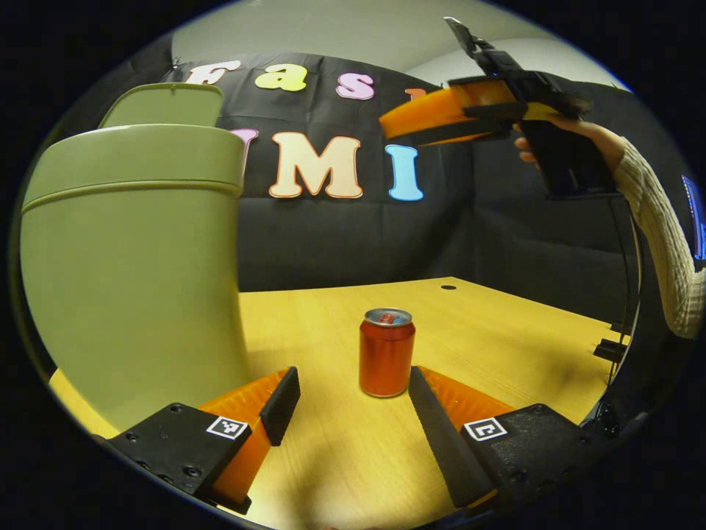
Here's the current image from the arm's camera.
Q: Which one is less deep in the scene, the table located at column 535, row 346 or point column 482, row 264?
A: Closer: the table located at column 535, row 346
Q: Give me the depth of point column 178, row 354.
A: It's roughly 11.5 cm from the lens.
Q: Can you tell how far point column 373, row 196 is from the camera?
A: The depth is 84.2 cm.
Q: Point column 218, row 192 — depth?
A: Point column 218, row 192 sits about 12.9 cm away.
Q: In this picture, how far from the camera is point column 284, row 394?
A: Estimated at 10.8 cm.
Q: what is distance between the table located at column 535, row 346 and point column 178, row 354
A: It comes to 49.4 cm.
